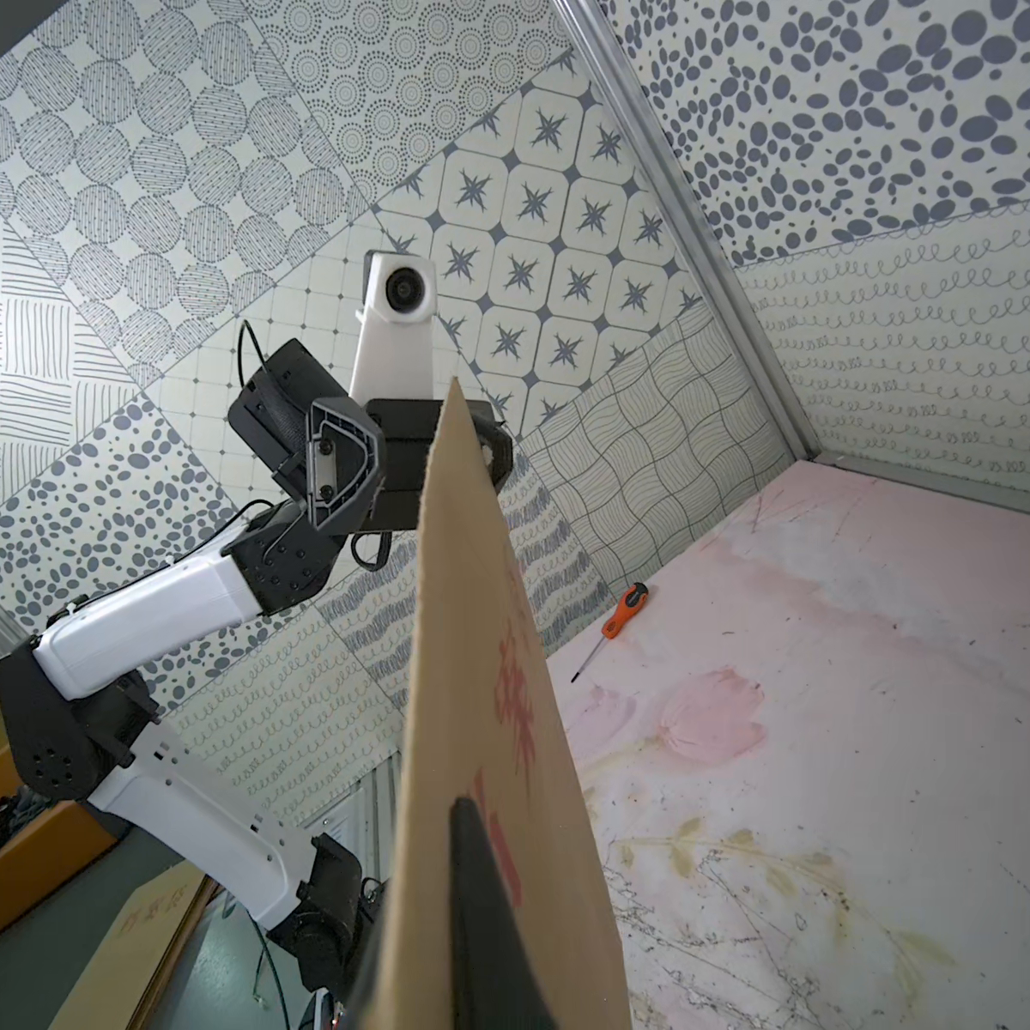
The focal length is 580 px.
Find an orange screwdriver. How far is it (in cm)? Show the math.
Position in the image: (634, 598)
Edge pixels: (571, 680), (645, 585)
Apparent size = √((645 − 571)² + (680 − 585)²) = 120 px
Real size ≈ 15.5 cm
Depth = focal length × real size / apparent size = 580 × 15.5 / 120 = 74.9 cm
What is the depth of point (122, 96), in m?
0.649
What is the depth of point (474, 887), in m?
0.073
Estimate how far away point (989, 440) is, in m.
0.567
